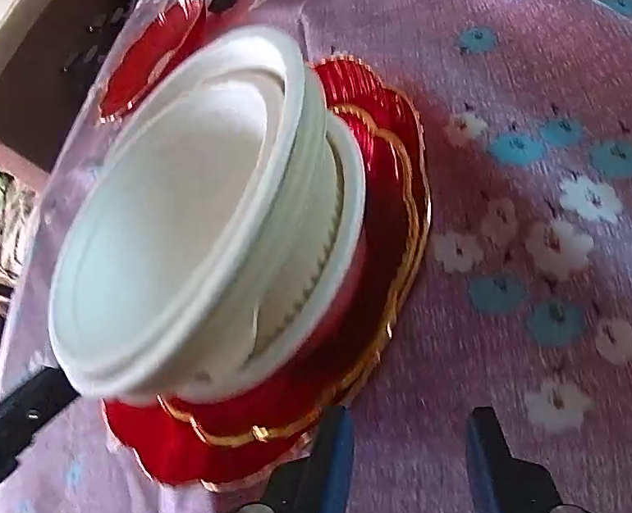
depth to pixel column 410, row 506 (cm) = 16.4
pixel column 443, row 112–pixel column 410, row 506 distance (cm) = 17.2
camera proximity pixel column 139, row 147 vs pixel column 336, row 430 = pixel column 336, row 430
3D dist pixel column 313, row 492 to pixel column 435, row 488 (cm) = 9.5
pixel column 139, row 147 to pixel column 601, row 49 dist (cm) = 20.5
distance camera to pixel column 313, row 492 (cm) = 8.6
